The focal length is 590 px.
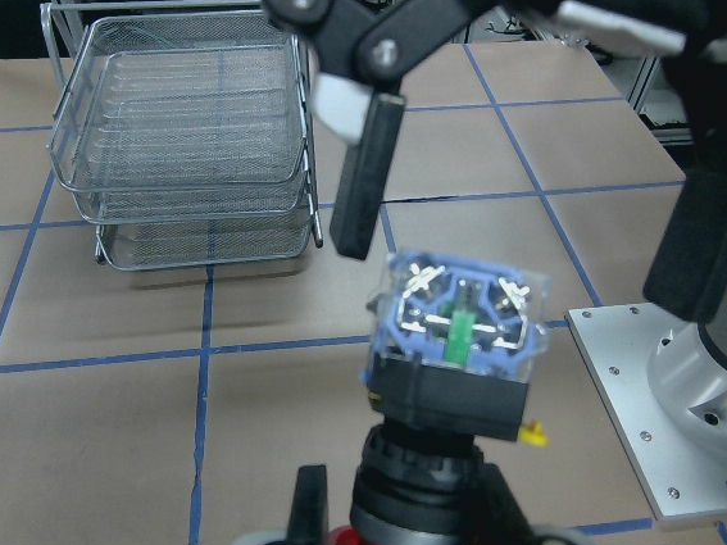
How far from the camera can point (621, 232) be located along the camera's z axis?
0.836m

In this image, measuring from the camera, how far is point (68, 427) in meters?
0.599

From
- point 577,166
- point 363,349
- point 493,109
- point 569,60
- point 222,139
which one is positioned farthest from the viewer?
point 569,60

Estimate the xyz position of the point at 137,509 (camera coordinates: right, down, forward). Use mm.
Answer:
(-211, 221, 545)

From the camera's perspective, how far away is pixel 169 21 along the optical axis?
847 millimetres

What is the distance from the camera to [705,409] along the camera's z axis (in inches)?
23.10

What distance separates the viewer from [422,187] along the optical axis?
0.887m

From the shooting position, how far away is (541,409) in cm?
63.7

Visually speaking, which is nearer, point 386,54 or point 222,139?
point 386,54

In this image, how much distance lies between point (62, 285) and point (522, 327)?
0.726 meters

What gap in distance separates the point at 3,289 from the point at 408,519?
74.8cm

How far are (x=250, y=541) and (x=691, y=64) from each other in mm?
154

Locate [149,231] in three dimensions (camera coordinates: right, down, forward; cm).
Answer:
(-28.6, -5.5, 78.9)

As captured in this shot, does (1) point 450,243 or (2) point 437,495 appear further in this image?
(1) point 450,243

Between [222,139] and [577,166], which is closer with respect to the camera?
[222,139]

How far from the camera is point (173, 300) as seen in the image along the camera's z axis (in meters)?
0.718

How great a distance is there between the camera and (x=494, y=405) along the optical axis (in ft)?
0.401

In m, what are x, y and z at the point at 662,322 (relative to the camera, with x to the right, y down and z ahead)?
(0.352, 0.059, 0.704)

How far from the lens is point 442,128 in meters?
0.993

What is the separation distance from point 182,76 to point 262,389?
50.9 centimetres

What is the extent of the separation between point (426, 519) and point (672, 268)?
0.096 meters

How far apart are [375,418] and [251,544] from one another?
19.65 inches

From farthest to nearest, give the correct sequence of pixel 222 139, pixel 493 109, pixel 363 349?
pixel 493 109
pixel 222 139
pixel 363 349
